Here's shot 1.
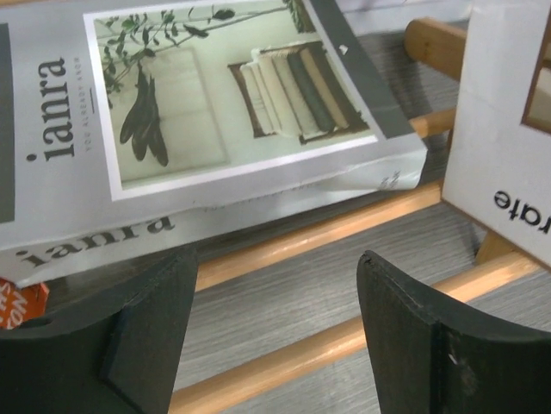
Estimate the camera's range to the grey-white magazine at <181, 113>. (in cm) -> 20.1 centimeters
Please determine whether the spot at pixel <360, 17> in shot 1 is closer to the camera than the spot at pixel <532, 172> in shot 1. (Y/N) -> N
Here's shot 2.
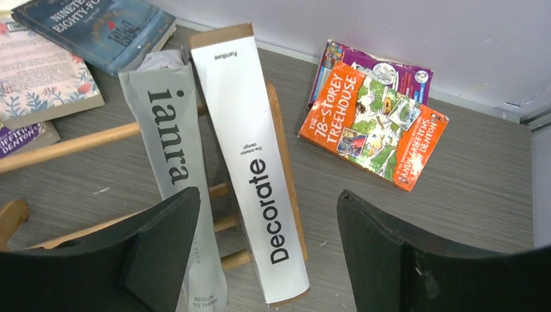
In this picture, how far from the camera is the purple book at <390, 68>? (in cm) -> 49.5 centimeters
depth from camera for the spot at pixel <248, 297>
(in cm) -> 39.0 centimeters
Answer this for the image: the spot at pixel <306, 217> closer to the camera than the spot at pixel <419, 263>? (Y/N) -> N
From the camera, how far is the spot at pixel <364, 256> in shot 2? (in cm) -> 10.6 centimeters
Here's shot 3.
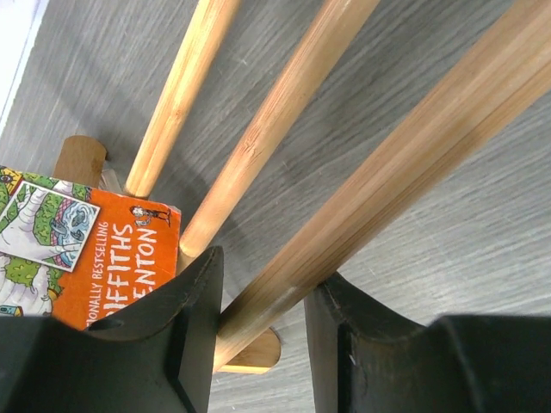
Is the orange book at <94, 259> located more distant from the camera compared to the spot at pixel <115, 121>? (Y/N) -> N
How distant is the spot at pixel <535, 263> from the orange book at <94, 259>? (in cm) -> 19.5 centimeters
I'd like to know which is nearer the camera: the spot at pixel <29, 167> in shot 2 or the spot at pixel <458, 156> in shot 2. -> the spot at pixel <29, 167> in shot 2
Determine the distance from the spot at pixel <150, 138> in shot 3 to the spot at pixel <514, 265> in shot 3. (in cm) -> 17.4 centimeters
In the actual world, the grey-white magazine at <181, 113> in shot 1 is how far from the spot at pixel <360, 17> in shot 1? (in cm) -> 18.7 centimeters
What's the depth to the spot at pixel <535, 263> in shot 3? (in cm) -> 15.4 centimeters
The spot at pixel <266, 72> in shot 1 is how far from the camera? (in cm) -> 22.1 centimeters
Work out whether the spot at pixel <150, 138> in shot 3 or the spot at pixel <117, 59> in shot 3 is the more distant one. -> the spot at pixel <117, 59> in shot 3
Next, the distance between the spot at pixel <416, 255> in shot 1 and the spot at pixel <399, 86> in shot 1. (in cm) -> 13.7 centimeters
